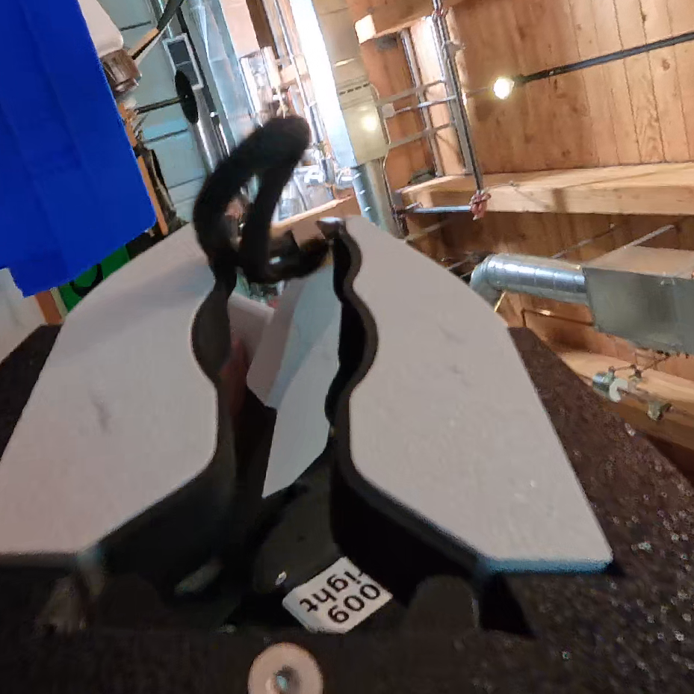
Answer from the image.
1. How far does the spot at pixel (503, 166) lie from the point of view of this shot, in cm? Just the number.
399.6
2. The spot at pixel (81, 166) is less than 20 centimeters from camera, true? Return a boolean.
false
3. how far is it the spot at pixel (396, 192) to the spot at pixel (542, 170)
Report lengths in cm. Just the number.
119.2
